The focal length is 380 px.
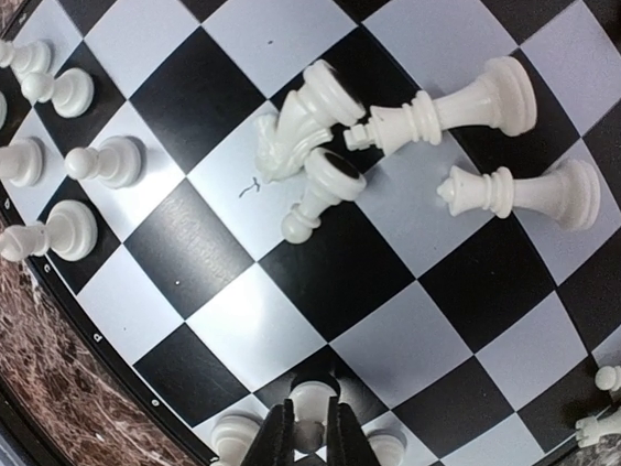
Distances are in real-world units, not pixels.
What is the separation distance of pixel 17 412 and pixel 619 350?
296mm

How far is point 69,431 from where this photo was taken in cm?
15.4

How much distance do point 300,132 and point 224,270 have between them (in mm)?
45

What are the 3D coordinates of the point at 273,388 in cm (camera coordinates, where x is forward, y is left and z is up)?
(11.2, 1.2, -4.9)

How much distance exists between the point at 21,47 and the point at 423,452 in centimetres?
19.5

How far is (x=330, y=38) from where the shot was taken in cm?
9.1

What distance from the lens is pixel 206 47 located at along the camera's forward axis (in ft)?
0.312

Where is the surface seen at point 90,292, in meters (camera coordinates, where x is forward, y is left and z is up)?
(0.114, 0.076, -0.021)

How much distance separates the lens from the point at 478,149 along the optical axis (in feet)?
0.303

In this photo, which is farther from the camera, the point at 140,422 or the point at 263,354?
the point at 140,422

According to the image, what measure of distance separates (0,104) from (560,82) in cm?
18.9

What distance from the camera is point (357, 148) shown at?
0.090 m

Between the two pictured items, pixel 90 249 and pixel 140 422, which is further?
pixel 140 422

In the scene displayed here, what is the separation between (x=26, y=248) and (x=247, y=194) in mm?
65

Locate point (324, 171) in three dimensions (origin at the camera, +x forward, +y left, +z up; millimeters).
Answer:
(84, -3, 14)

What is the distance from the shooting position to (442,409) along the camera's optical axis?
0.108 meters

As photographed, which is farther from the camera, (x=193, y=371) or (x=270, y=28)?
(x=193, y=371)

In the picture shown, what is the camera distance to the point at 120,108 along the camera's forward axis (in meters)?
0.101

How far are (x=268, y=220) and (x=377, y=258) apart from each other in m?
0.031

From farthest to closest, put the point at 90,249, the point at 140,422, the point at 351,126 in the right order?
the point at 140,422
the point at 90,249
the point at 351,126

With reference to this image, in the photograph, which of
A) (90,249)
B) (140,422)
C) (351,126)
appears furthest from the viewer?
(140,422)

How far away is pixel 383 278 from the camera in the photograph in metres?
0.101

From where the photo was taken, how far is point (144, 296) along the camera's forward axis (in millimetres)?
111
